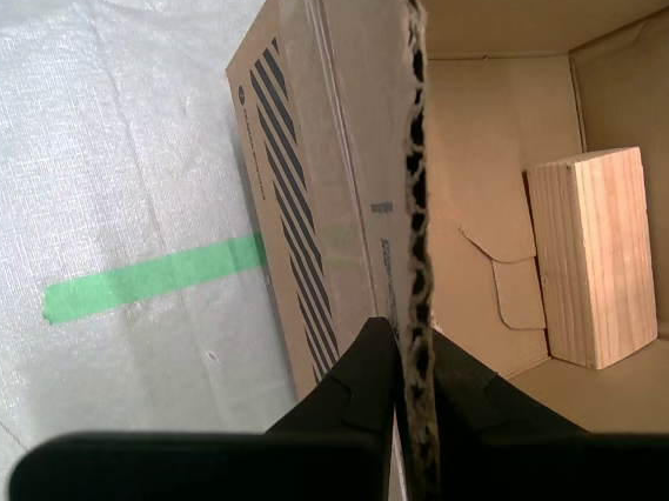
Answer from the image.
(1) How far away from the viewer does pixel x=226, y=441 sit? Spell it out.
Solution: Three centimetres.
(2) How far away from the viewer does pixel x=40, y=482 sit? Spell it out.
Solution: Four centimetres.
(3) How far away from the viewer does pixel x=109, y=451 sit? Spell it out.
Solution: Three centimetres.
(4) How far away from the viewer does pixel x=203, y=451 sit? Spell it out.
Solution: Three centimetres.
